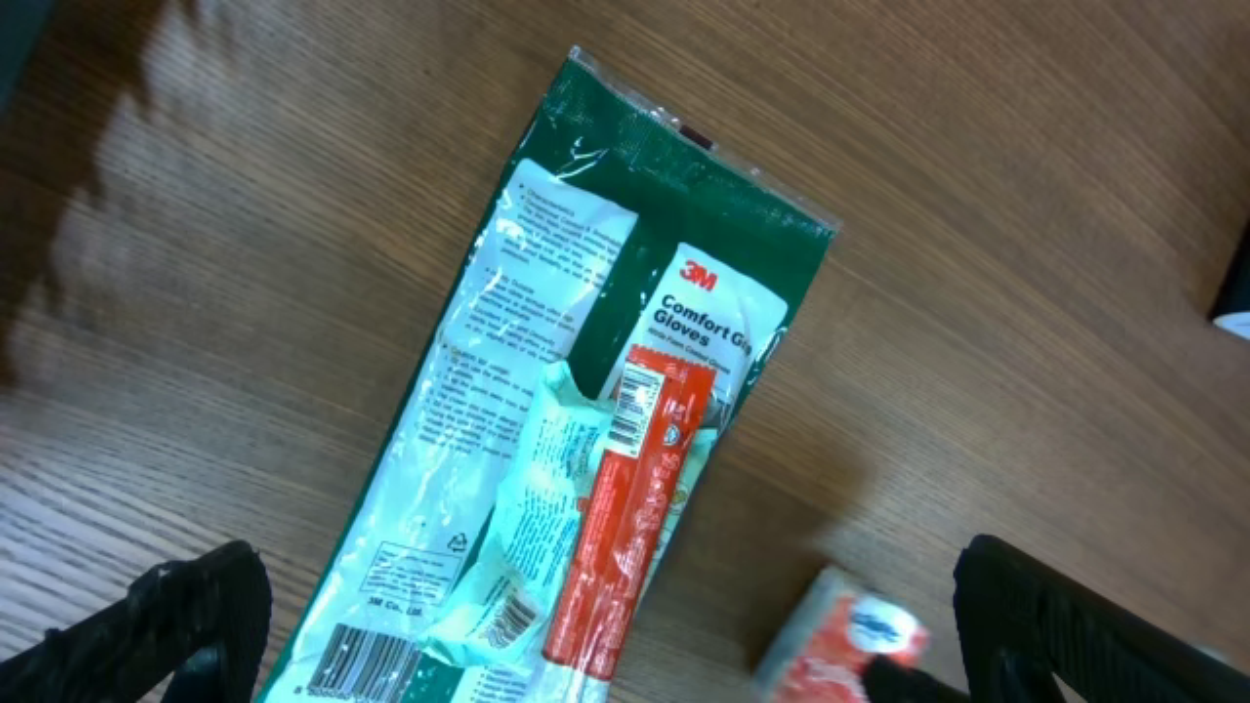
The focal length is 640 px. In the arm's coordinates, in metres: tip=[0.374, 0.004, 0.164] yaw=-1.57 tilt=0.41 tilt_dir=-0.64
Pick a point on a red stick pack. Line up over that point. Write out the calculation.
Red stick pack: at (666, 383)
Going straight down, the gripper lands at: (520, 388)
Offset right in the image ≈ 0.049 m
Offset up in the image ≈ 0.006 m
Image right, in the arm's axes = (cos(yaw), sin(yaw)) = (cos(-1.57), sin(-1.57)) = (0.001, -1.000)
Image up, in the arm's axes = (-sin(yaw), cos(yaw)) = (1.000, 0.001)
Move = offset right * image right + offset up * image up = 0.049 * (0.001, -1.000) + 0.006 * (1.000, 0.001) = (0.006, -0.049) m
Goal = tip + move = (0.374, 0.004) + (0.006, -0.049) = (0.380, -0.045) m
Length of the move = sqrt(0.006^2 + (-0.049)^2) = 0.049 m
Lined up already (within 0.02 m)? 0.049 >= 0.02, so no
